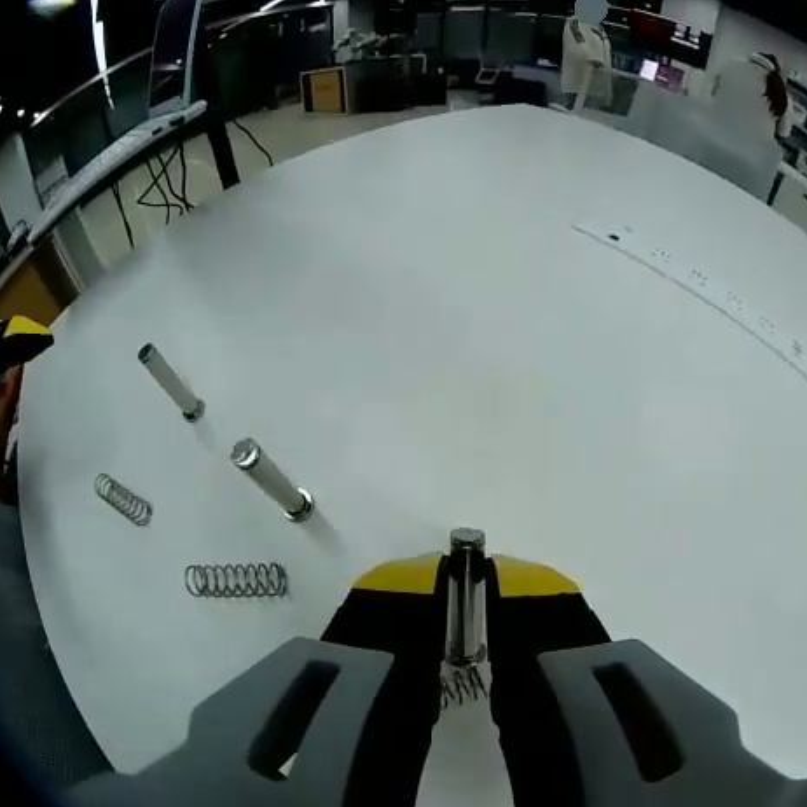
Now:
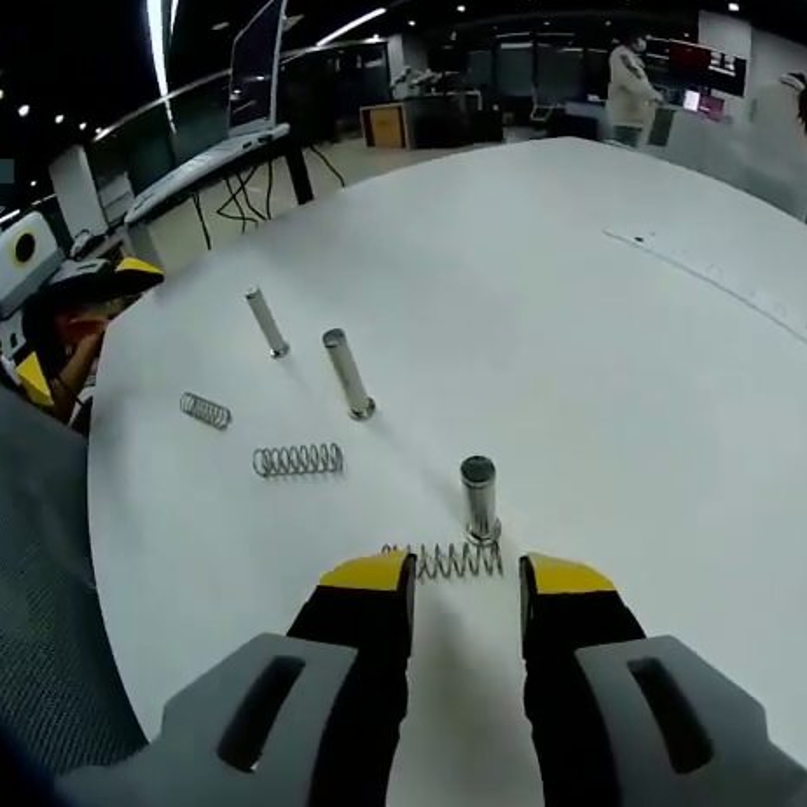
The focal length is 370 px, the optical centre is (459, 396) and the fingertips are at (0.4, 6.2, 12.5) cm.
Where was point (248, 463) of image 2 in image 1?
[181, 581]
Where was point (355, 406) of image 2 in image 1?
[289, 506]
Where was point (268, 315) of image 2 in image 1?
[171, 374]
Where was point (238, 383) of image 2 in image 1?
[152, 456]
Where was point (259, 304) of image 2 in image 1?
[158, 365]
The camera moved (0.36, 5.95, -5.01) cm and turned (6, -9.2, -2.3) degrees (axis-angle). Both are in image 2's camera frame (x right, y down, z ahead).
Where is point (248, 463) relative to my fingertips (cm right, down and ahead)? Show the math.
In image 1: (181, 581)
Lens distortion: too large to triangulate
Estimated depth ≈ 19.8 cm
Right of the camera ≈ -12.9 cm
Down from the camera ≈ 4.1 cm
From the fingertips = (right, down, depth) − fingertips = (-12.9, 4.1, 19.8) − (0.4, 6.2, 12.5) = (-13.3, -2.1, 7.3) cm
Between the fingers? no
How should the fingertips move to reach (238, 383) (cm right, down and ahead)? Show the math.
In image 1: (152, 456)
Lens distortion: too large to triangulate
Estimated depth ≈ 24.7 cm
Right of the camera ≈ -16.9 cm
Down from the camera ≈ -1.0 cm
From the fingertips = (right, down, depth) − fingertips = (-16.9, -1.0, 24.7) − (0.4, 6.2, 12.5) = (-17.3, -7.2, 12.2) cm
Between the fingers? no
